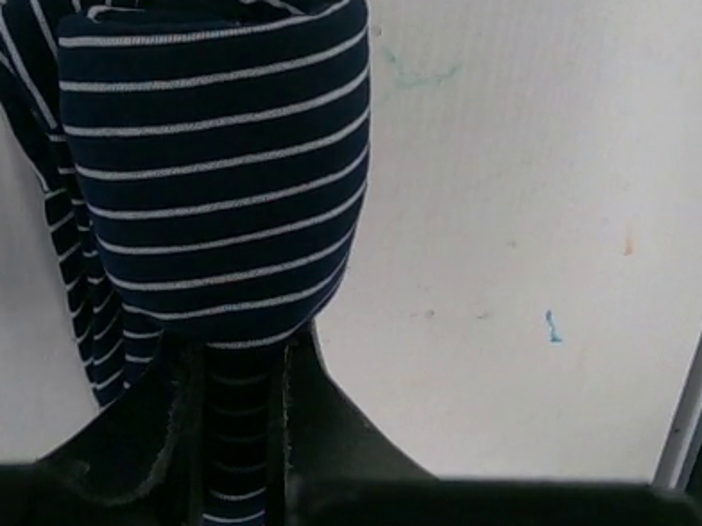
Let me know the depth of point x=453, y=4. about 16.0 centimeters
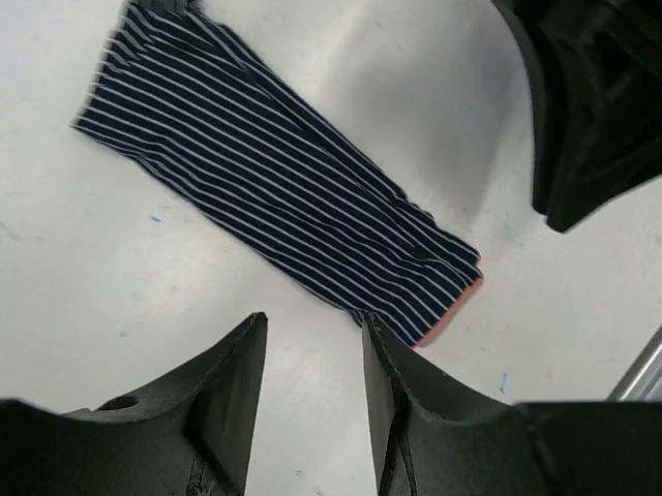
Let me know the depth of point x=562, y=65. about 15.9 centimeters
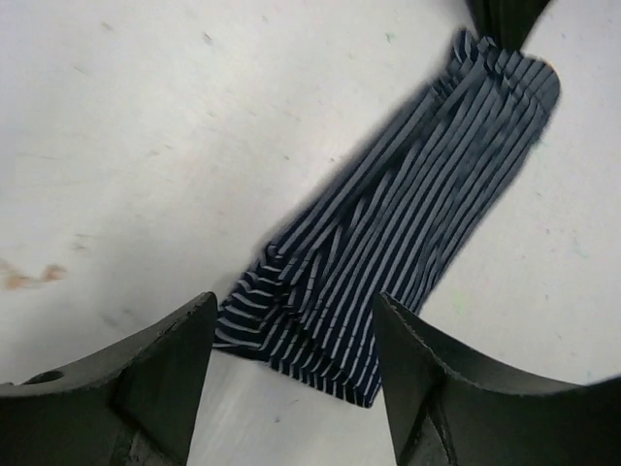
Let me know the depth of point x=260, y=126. about 20.8 centimeters
